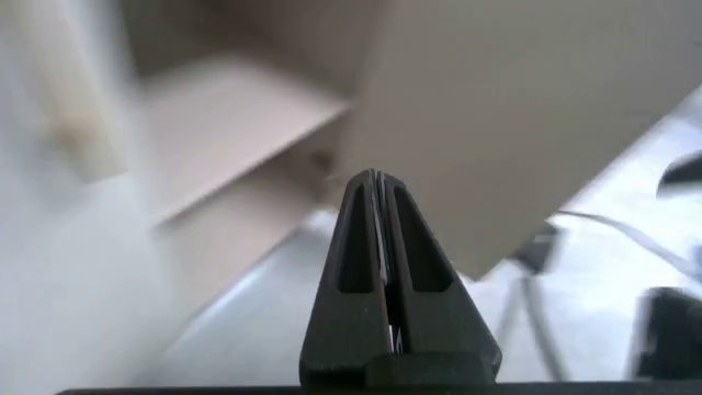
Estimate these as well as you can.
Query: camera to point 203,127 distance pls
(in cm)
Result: 50.3 cm
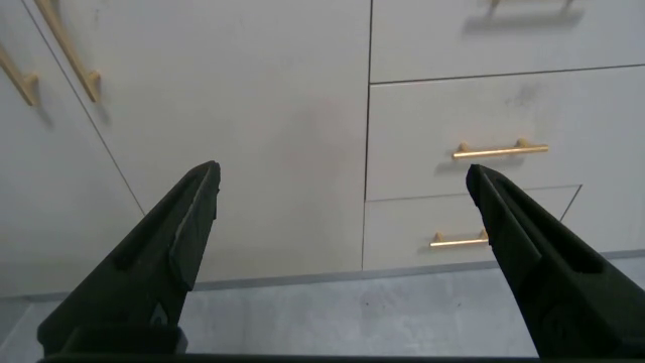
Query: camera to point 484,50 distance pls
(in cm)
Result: 43.3 cm
